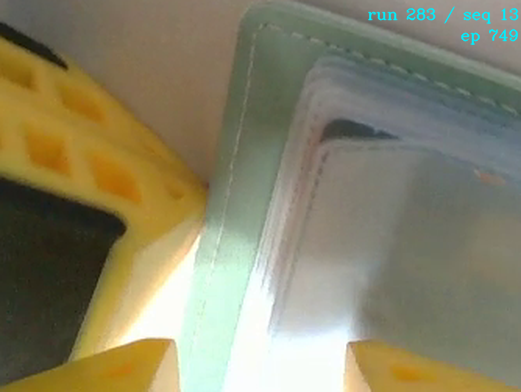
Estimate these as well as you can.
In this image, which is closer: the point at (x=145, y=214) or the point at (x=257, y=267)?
the point at (x=145, y=214)
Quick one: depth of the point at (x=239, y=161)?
approximately 10.8 centimetres
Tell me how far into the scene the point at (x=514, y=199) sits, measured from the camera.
approximately 8.9 centimetres
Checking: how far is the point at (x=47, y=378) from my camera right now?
approximately 7.8 centimetres
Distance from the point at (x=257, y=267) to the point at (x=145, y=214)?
approximately 3.2 centimetres
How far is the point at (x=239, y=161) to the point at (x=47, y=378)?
approximately 4.8 centimetres
